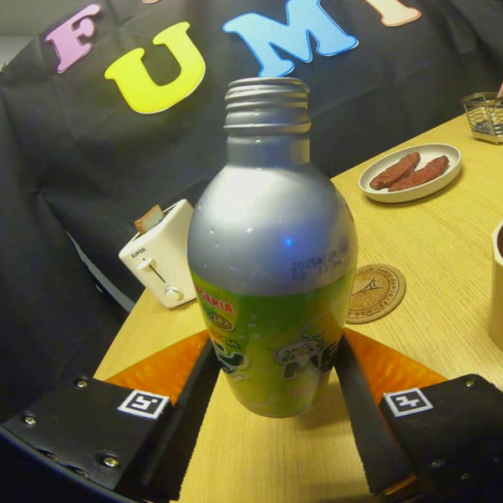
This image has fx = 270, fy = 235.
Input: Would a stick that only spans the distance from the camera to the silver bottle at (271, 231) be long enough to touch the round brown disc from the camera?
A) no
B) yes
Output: A)
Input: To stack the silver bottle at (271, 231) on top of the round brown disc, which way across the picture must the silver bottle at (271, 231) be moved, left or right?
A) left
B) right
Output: B)
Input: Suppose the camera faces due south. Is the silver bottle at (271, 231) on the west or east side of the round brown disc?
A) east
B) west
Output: A)
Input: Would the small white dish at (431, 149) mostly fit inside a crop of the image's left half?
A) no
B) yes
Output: A)
